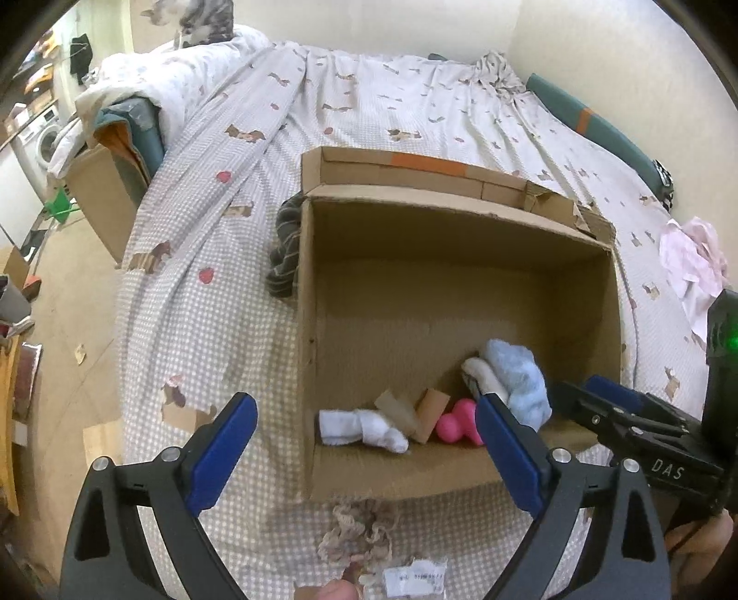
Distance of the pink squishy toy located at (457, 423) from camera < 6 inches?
No
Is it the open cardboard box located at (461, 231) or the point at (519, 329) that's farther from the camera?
The point at (519, 329)
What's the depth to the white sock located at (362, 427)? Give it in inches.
Approximately 8.7 inches
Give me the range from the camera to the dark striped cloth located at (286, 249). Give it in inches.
Approximately 10.8 inches
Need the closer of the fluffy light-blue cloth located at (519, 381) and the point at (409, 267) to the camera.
The fluffy light-blue cloth located at (519, 381)
